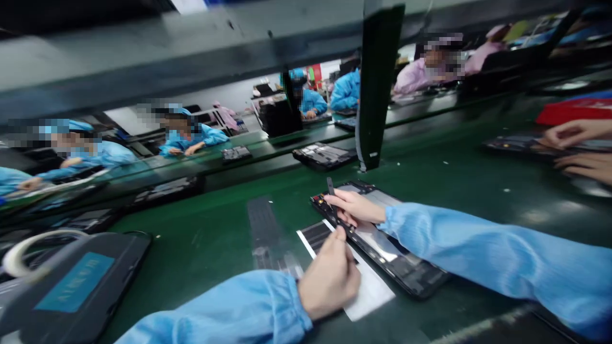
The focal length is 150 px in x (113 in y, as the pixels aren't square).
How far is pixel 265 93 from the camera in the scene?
120.41 inches

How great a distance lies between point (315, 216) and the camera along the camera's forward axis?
0.342 meters

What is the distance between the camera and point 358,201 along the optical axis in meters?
0.277

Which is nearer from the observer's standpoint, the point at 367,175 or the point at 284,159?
the point at 367,175

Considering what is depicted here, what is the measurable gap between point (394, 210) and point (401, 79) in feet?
6.968

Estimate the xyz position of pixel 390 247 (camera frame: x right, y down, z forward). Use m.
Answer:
(0.130, 0.157, 0.248)

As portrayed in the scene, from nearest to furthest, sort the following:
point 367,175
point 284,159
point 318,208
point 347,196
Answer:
1. point 347,196
2. point 318,208
3. point 367,175
4. point 284,159

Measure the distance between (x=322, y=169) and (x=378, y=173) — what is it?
16.7 centimetres

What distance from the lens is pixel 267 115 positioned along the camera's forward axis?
0.930m

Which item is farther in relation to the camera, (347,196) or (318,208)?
(318,208)

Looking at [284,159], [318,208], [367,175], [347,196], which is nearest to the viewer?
[347,196]

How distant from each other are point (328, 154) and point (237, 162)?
0.446 m

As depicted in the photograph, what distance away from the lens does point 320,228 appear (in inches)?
12.44

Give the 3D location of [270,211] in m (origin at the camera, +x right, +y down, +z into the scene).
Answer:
(-0.093, 0.136, 0.380)

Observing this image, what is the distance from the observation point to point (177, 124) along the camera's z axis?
1.181 metres

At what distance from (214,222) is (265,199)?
5.95 inches

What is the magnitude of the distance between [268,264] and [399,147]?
66.4cm

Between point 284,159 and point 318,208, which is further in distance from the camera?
point 284,159

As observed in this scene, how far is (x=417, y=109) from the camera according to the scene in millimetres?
1841

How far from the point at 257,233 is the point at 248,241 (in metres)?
0.026

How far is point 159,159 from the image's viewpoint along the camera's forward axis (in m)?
1.551

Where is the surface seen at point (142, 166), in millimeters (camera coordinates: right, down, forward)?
(-1550, -65, 1261)

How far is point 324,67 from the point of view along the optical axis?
4.651 meters
